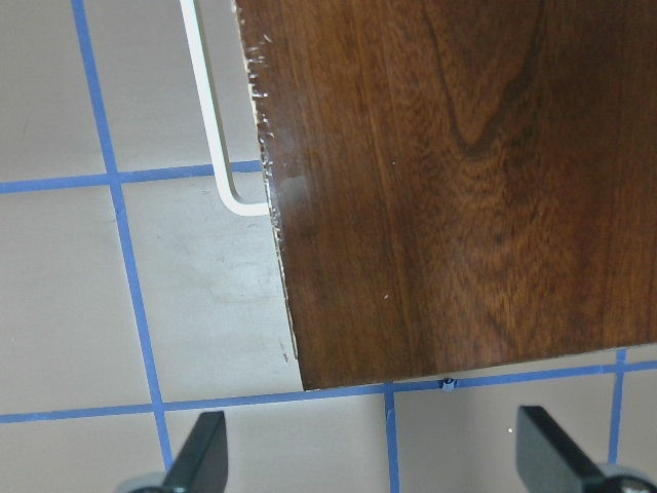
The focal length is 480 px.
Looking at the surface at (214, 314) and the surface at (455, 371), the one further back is the surface at (214, 314).
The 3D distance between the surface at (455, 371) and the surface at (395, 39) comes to 166 mm.
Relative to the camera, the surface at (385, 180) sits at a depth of 224 mm.
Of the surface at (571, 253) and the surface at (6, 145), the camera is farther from the surface at (6, 145).
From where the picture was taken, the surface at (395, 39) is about 209 mm away.
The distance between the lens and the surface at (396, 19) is 207 mm.
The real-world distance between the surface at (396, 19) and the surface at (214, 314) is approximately 341 mm.
